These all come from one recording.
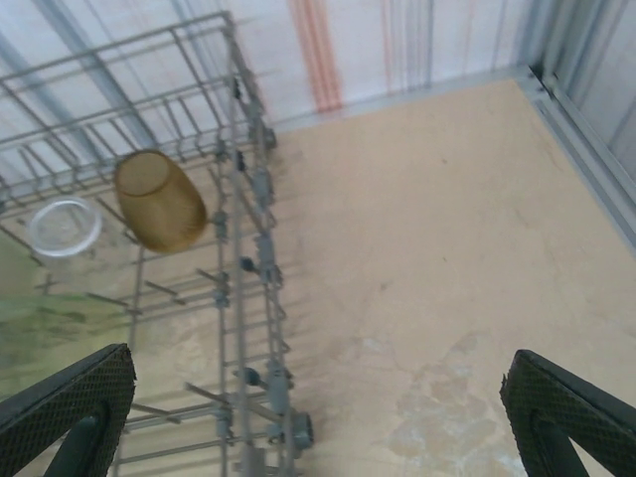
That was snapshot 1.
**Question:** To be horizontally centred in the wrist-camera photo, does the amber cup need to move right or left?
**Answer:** Right

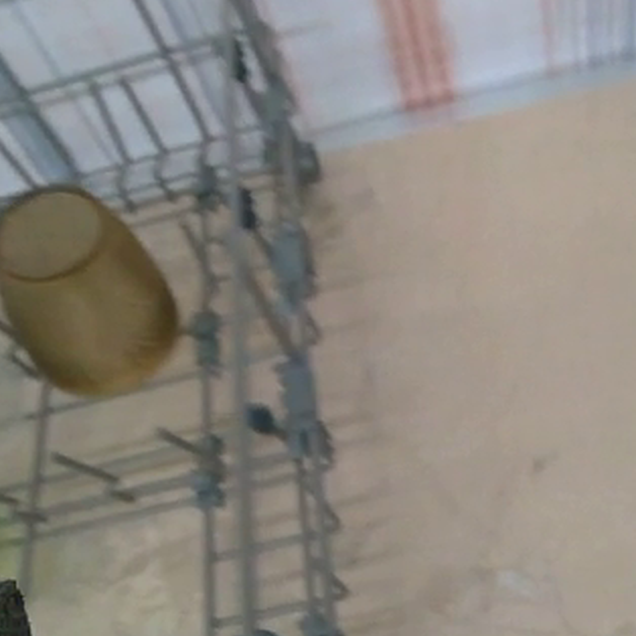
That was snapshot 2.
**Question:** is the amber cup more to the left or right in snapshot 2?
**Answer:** Left

